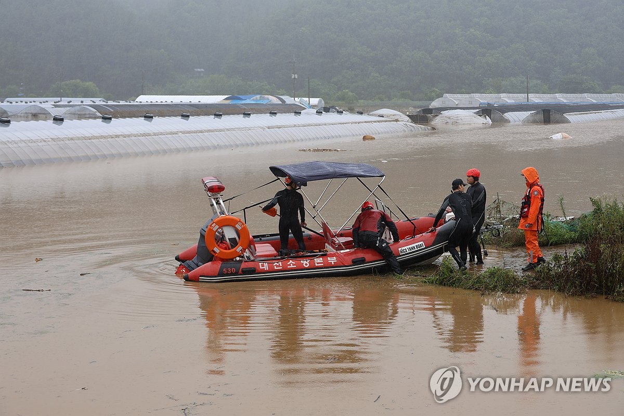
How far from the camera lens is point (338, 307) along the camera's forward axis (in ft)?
31.4

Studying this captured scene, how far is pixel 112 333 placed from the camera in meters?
8.52

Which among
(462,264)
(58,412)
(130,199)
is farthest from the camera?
(130,199)

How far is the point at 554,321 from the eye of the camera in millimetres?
8648

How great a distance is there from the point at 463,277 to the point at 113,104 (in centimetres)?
4737

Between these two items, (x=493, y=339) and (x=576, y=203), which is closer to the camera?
(x=493, y=339)

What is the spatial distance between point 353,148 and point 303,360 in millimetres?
30992

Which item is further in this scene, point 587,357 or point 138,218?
point 138,218

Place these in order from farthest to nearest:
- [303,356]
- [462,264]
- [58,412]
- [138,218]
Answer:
[138,218], [462,264], [303,356], [58,412]

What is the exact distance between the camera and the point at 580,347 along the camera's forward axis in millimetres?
7520

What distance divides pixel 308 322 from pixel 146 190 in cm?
1437

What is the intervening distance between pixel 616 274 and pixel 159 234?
30.4 feet

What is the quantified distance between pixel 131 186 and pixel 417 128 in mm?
33936

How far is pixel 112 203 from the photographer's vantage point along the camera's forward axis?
19609 mm

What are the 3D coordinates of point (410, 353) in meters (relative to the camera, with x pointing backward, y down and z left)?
(-7.50, 1.56, -1.06)

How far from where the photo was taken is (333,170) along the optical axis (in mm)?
11875

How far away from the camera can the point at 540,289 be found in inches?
401

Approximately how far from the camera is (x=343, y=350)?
7578mm

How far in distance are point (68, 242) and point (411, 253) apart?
713cm

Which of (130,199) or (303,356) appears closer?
(303,356)

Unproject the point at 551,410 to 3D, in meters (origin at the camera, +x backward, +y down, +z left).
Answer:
(-6.00, 1.73, -2.05)

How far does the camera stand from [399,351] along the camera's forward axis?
7.55 metres

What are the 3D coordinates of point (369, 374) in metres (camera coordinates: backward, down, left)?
(-6.89, 1.64, -0.57)
